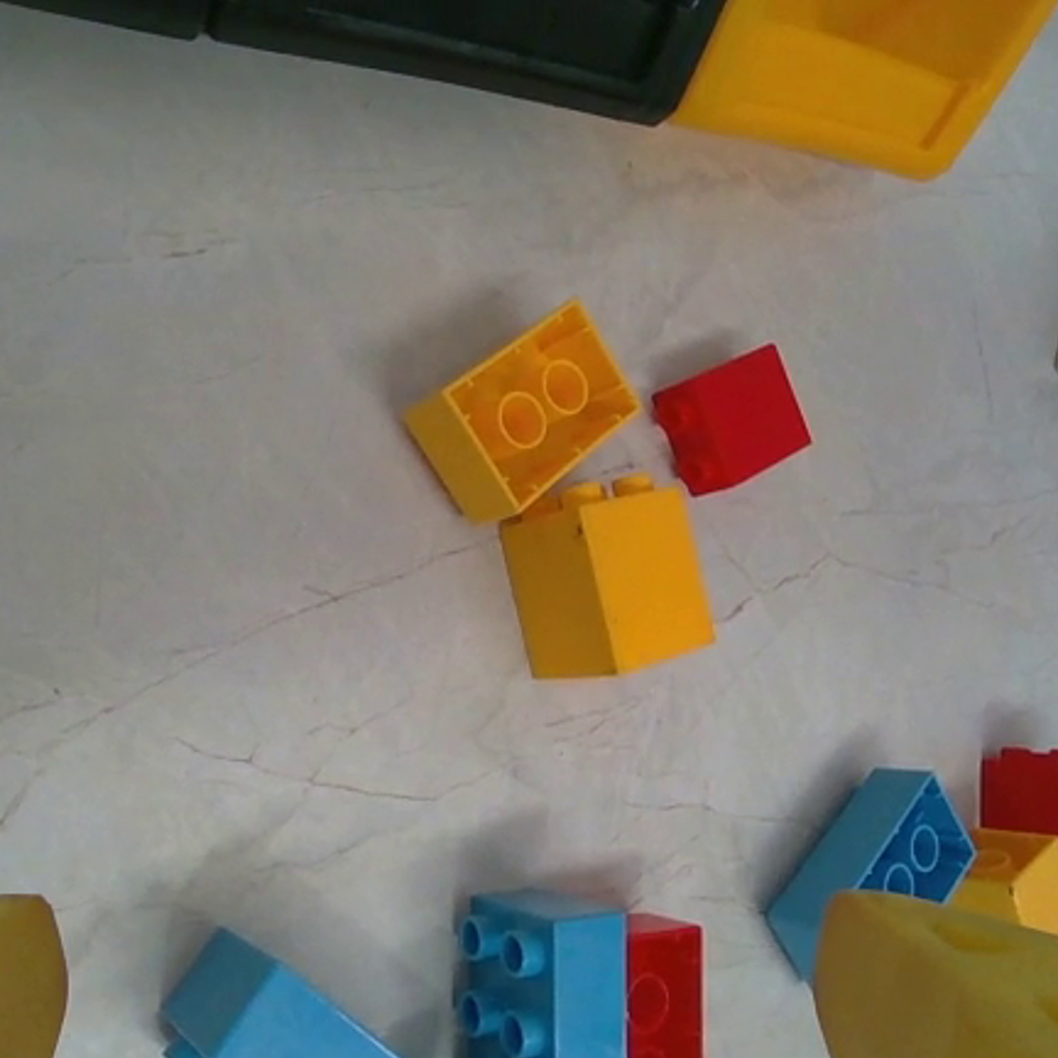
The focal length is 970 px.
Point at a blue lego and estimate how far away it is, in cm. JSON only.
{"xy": [544, 1002], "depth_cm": 19.4}
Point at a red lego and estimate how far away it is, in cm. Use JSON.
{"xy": [733, 422], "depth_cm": 26.0}
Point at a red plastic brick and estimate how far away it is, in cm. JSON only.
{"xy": [664, 946], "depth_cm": 22.0}
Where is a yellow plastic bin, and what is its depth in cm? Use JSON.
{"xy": [880, 79], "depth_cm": 26.7}
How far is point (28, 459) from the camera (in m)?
0.184
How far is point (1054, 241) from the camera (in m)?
0.395
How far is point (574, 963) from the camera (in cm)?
19.5
